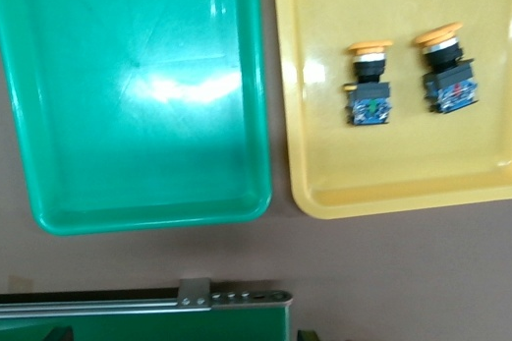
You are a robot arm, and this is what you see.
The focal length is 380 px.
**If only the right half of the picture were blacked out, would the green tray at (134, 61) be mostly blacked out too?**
No

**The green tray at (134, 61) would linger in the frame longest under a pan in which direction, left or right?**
Left

